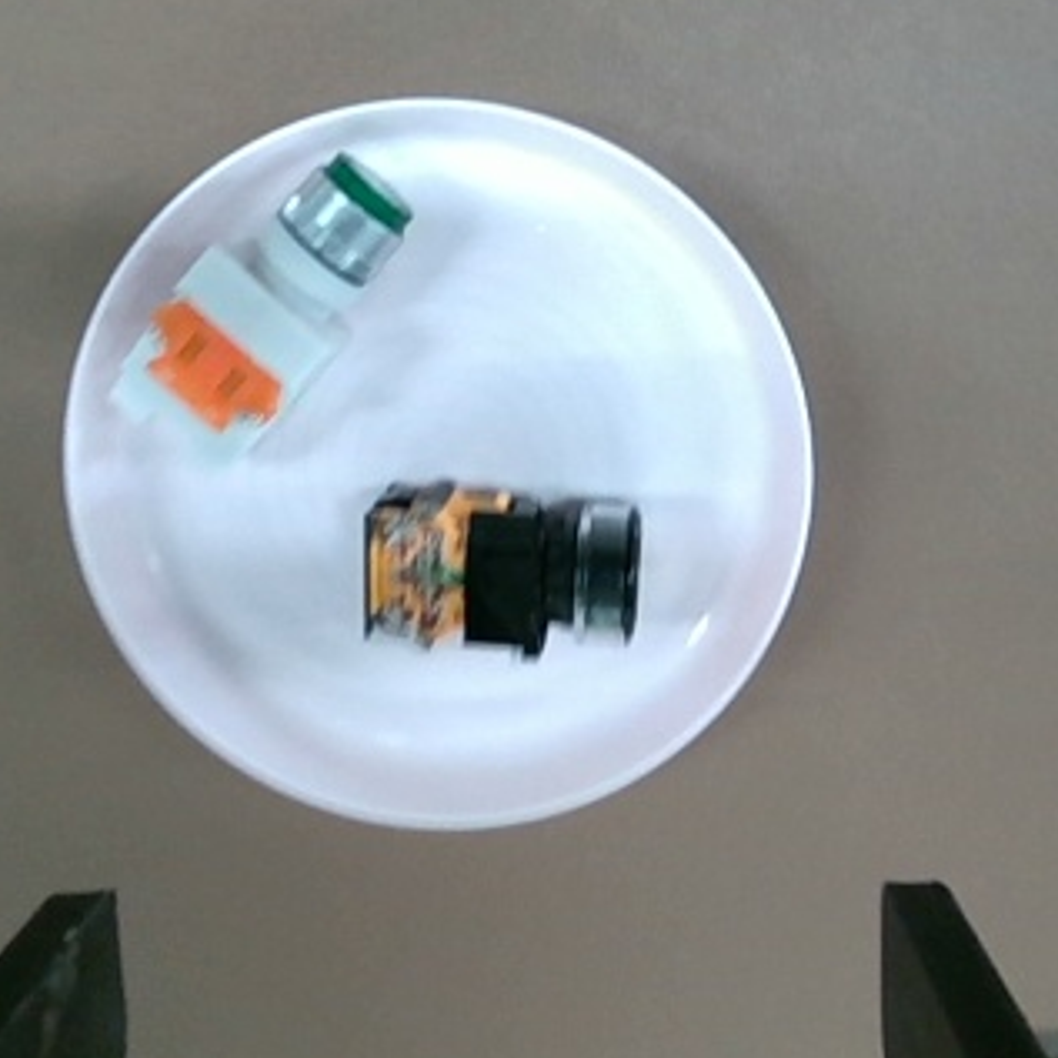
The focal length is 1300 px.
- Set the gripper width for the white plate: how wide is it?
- Around 184 millimetres.
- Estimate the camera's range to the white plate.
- Around 324 millimetres.
